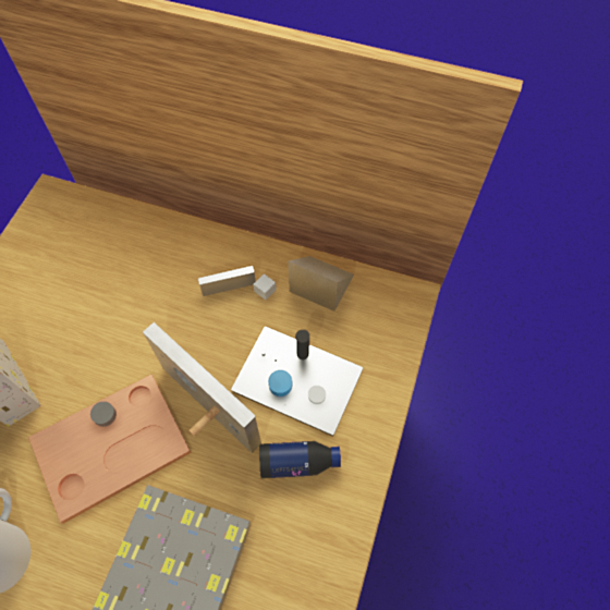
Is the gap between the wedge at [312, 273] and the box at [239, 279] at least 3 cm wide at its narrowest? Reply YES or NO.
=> YES
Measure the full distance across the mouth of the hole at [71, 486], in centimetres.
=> 4
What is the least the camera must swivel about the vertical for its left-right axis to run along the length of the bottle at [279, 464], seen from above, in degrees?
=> 3
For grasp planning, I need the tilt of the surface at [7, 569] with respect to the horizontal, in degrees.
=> 89
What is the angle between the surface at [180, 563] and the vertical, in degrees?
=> 90
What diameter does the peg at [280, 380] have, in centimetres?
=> 4
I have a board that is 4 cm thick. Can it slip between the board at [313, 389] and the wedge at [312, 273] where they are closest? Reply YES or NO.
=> YES
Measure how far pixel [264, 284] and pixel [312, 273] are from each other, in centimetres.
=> 11
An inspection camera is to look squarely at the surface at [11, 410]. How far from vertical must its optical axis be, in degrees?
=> 90
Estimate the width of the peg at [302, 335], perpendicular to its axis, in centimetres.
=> 2
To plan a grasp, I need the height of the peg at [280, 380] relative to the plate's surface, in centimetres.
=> 2
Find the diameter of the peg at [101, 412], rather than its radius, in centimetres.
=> 4
